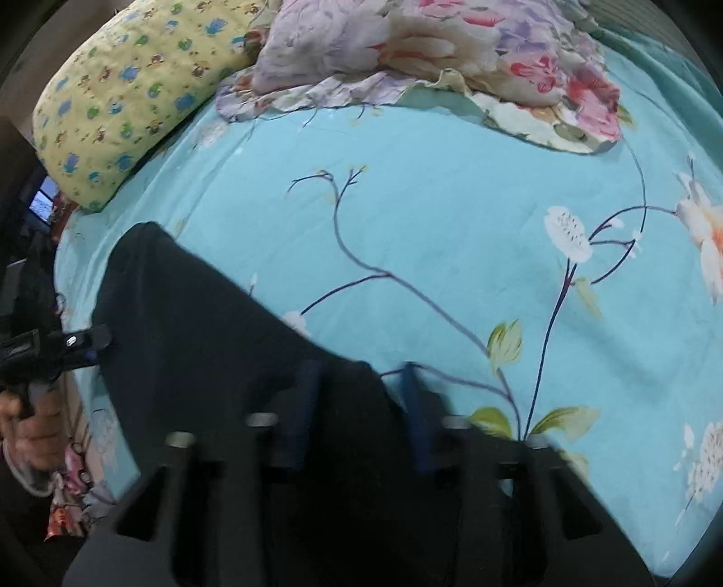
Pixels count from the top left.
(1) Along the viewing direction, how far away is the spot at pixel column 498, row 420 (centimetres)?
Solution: 9.8 cm.
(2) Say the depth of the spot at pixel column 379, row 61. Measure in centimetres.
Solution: 18.5 cm.
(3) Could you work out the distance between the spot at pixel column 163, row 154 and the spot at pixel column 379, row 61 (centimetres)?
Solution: 36.3 cm.
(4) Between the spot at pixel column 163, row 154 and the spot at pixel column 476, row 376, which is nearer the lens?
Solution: The spot at pixel column 476, row 376.
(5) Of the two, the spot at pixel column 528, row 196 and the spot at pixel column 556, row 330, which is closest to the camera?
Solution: The spot at pixel column 556, row 330.
